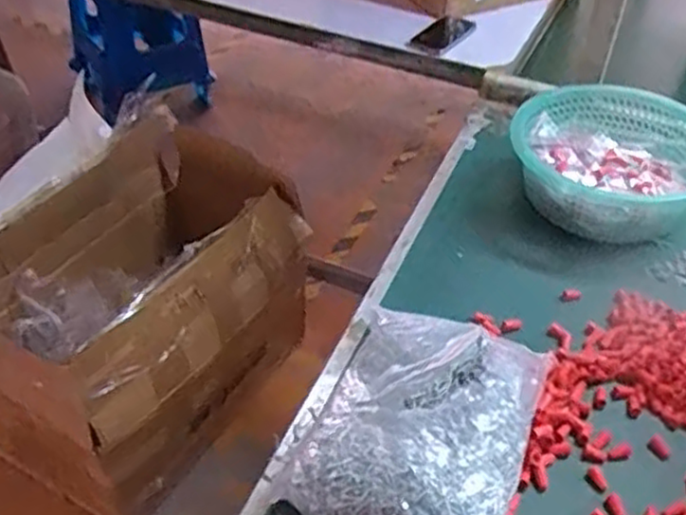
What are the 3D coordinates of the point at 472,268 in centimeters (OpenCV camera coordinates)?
(16.5, 1.5, 93.1)

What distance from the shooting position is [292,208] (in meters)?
1.51

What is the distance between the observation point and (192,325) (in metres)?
1.32

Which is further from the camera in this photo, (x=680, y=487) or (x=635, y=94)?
(x=635, y=94)

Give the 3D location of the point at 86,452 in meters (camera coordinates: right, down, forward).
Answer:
(-0.420, 0.321, 1.212)

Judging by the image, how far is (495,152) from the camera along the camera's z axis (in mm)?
1136

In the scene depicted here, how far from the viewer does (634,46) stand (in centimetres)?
218.7

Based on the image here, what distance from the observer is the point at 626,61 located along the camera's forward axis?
223.3cm

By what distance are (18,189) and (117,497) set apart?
59.9cm

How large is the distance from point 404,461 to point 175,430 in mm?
835

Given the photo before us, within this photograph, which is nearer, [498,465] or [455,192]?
[498,465]

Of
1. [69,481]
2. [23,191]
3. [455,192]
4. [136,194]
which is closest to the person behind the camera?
[455,192]

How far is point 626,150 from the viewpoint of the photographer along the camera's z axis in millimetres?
1005

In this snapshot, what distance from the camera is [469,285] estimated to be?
35.48 inches

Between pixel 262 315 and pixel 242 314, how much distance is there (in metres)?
0.08

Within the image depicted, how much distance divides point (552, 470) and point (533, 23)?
3.444ft

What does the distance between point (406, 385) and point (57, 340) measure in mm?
976

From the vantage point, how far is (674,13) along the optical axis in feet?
6.99

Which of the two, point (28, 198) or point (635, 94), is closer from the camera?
point (635, 94)

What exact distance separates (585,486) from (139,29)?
2.15 m

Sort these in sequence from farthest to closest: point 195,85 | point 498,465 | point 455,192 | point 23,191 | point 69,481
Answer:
point 195,85, point 23,191, point 69,481, point 455,192, point 498,465

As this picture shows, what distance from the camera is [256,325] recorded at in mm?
1469

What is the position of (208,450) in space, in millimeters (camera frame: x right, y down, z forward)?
(-282, 407, 1546)
